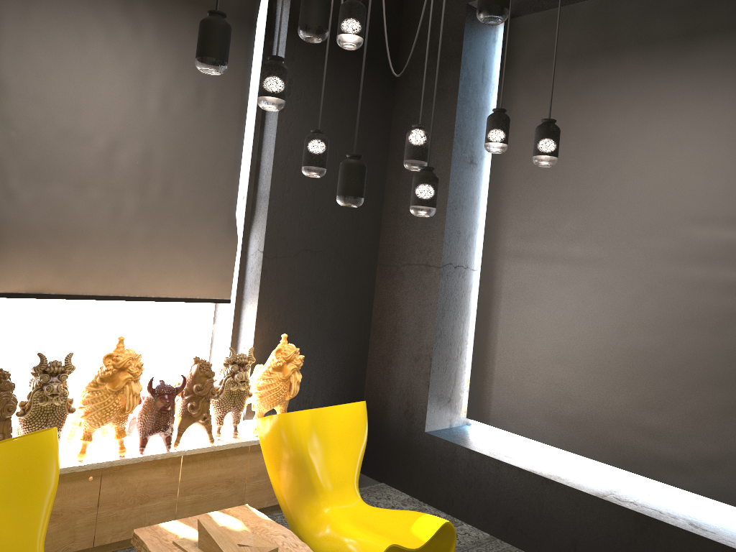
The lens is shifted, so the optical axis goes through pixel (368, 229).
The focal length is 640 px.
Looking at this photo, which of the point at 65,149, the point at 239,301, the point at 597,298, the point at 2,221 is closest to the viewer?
the point at 2,221

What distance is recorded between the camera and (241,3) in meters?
4.50

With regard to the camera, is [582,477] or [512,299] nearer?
[582,477]

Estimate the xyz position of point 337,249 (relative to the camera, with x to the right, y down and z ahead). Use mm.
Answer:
(-236, 147, 4902)

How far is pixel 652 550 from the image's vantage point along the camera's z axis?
3.41 metres

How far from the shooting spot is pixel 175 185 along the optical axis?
4.22 metres

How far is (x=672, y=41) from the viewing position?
4.03 m

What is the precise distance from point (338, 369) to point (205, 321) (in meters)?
1.08

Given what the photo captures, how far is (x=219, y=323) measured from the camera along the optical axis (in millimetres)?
4691

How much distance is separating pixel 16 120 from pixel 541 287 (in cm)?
351

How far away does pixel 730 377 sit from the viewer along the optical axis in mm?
3602

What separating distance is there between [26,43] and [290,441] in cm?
264

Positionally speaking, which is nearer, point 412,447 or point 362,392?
point 412,447

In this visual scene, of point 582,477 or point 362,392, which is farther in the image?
point 362,392

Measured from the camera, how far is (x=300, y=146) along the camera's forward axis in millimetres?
4626

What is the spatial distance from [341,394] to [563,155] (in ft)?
8.12

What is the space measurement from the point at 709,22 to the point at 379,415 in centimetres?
355

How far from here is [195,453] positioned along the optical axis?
12.1 ft

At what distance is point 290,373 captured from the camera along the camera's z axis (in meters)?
4.03

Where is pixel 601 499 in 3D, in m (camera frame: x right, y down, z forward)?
(1.34, 1.54, 3.64)

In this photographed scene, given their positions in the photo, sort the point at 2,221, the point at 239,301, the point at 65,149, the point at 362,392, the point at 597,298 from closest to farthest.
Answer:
the point at 2,221 < the point at 65,149 < the point at 597,298 < the point at 239,301 < the point at 362,392

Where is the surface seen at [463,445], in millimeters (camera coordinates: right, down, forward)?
(661, 1495, 4414)

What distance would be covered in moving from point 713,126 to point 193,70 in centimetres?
330
